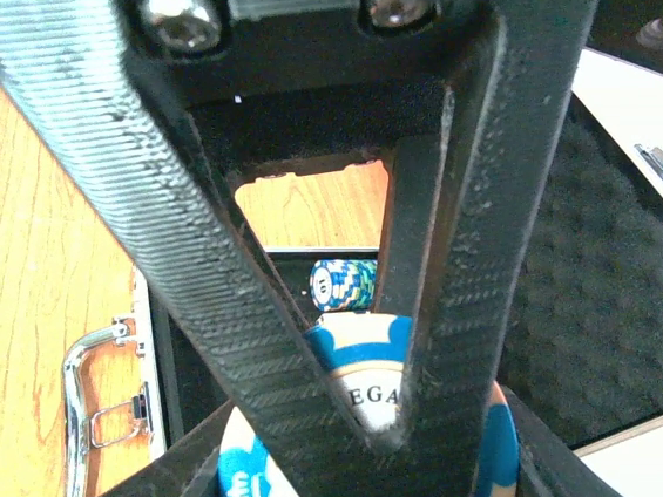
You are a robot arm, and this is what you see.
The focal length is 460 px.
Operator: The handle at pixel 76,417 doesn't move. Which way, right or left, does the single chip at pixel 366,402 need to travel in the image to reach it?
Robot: Left.
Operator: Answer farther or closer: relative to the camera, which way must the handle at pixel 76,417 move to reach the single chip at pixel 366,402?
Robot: Closer.
